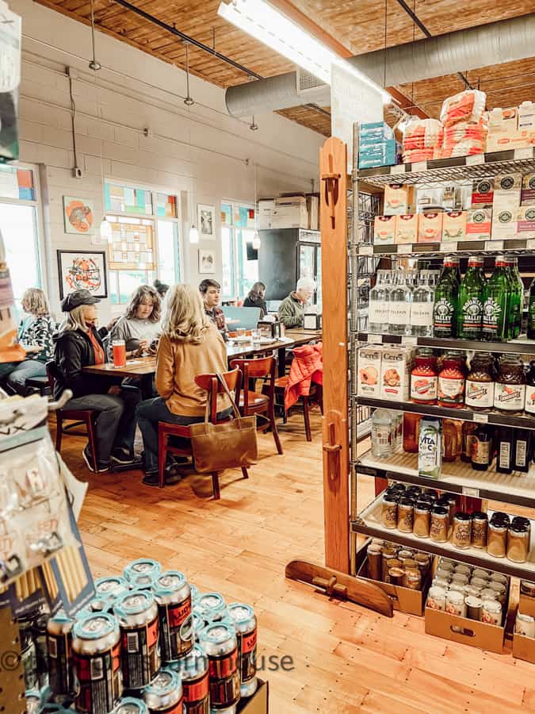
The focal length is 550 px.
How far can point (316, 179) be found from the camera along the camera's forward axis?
1105 centimetres

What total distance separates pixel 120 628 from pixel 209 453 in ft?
7.42

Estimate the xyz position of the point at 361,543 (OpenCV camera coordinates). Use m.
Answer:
(0.52, 1.03, 3.06)

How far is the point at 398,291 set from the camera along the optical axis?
2.49 metres

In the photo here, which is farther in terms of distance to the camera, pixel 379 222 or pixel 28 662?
pixel 379 222

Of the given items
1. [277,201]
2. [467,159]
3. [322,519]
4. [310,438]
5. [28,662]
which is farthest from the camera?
[277,201]

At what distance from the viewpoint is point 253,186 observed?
927 cm

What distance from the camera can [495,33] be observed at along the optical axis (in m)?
5.10

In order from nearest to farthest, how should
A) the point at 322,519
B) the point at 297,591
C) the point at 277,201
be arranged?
the point at 297,591, the point at 322,519, the point at 277,201

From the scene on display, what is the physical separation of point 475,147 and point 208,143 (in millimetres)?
6498

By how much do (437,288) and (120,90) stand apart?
222 inches

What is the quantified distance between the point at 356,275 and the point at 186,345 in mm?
1561

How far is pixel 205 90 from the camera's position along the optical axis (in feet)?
25.6

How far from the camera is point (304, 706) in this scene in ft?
6.58

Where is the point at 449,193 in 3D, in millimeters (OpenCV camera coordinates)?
(840, -757, 2562)

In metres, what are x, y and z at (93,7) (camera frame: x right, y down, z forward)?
(-1.75, -3.51, 5.57)

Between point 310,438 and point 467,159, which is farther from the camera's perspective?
point 310,438

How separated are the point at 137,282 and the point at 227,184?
234 cm

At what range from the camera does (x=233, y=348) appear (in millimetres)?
5219

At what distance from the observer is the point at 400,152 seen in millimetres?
2582

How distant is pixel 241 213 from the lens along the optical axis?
937 cm

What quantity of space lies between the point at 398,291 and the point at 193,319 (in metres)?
1.68
